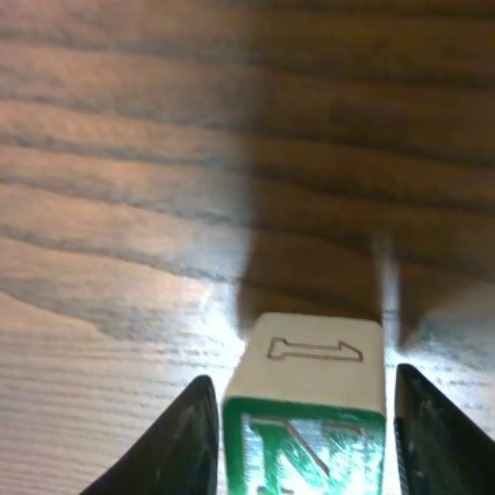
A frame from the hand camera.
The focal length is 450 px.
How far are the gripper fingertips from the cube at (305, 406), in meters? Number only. 0.018
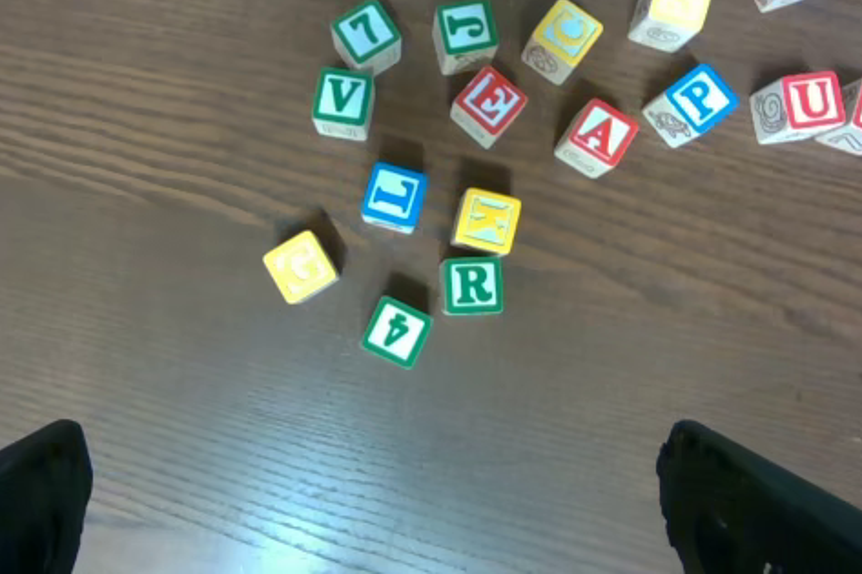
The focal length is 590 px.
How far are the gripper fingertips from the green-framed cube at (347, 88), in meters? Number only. 0.261
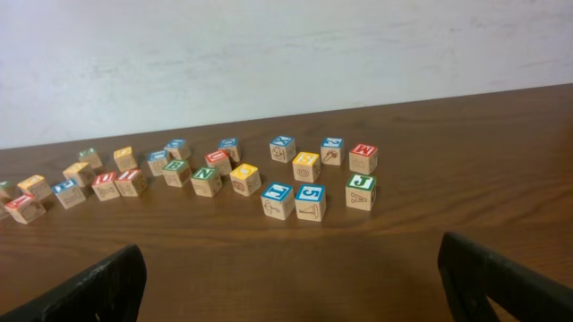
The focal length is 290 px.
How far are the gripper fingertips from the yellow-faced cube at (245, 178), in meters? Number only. 0.294
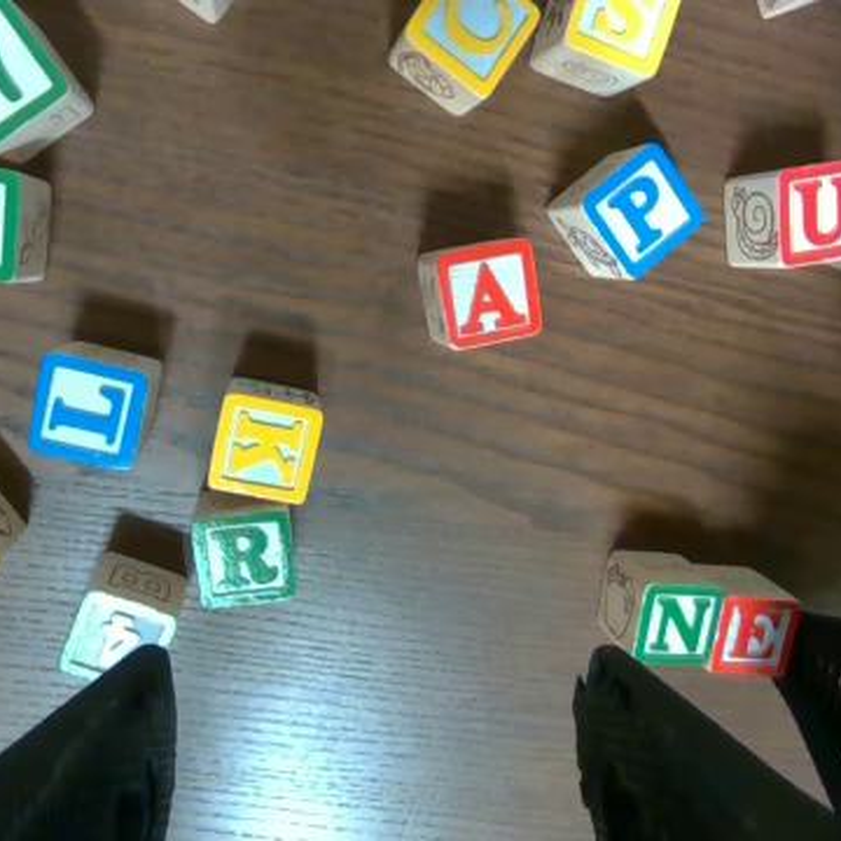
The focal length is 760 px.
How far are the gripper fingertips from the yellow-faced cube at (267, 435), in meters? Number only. 0.138
